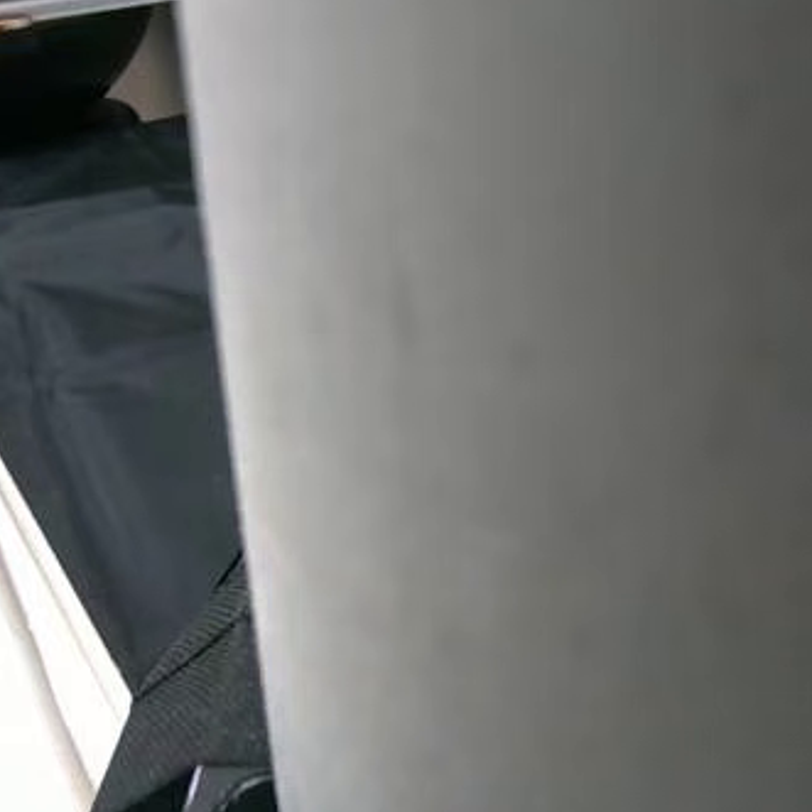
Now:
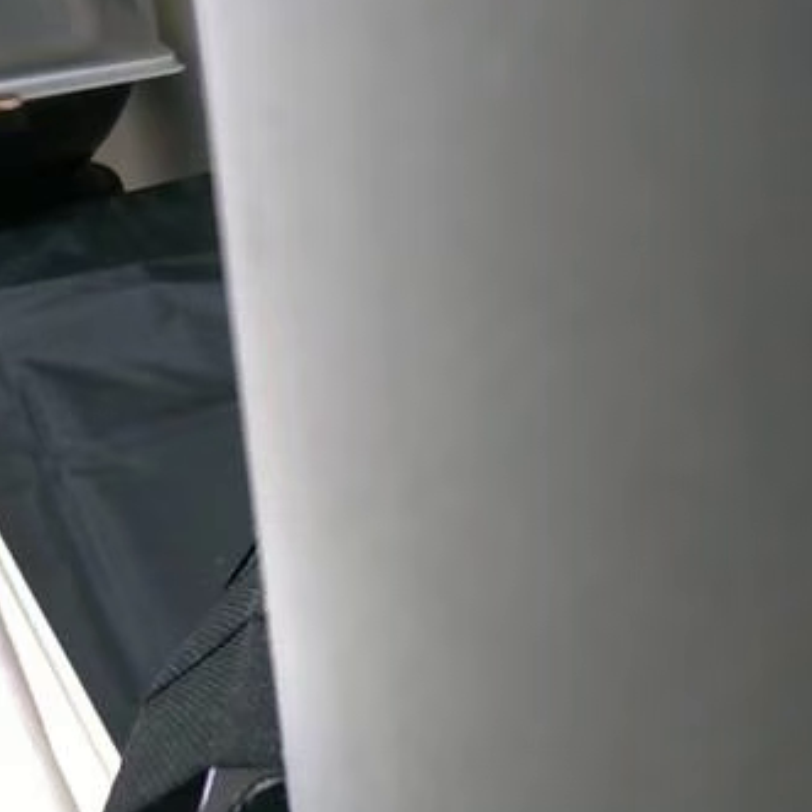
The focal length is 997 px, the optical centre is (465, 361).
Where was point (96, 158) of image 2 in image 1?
[114, 93]
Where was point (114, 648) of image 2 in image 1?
[105, 559]
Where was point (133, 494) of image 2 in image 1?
[133, 408]
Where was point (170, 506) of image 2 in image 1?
[171, 420]
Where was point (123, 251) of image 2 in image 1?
[135, 177]
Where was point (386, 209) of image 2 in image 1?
out of view
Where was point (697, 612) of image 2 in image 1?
out of view
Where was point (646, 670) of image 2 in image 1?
out of view
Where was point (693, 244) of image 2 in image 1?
out of view
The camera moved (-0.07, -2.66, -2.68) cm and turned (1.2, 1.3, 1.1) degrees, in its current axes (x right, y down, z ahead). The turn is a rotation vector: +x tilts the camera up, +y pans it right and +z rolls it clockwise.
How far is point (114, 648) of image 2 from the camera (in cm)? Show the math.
Match in image 1: (105, 559)
Lens distortion: small
Corrected for the turn = (105, 559) rotated by (-1.2, -1.3, -1.1) degrees = (82, 590)
Shift in y = 590 - 648 = -58 px
Pixels from centre = 590 - 361 = 229 px
Depth = (focal length * move down - pixels from centre * move ahead) / shift = (997 * (-2.66) - 229 * (-2.68)) / (-58) = (-2652.02 - (-613.72)) / (-58) = -2038.3 / (-58) = 35.1 cm
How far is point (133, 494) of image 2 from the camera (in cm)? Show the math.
Match in image 1: (133, 408)
Lens distortion: small
Corrected for the turn = (133, 408) rotated by (-1.2, -1.3, -1.1) degrees = (108, 436)
Shift in y = 436 - 494 = -58 px
Pixels from centre = 436 - 361 = 75 px
Depth = (focal length * move down - pixels from centre * move ahead) / shift = (997 * (-2.66) - 75 * (-2.68)) / (-58) = (-2652.02 - (-201)) / (-58) = -2451.02 / (-58) = 42.3 cm
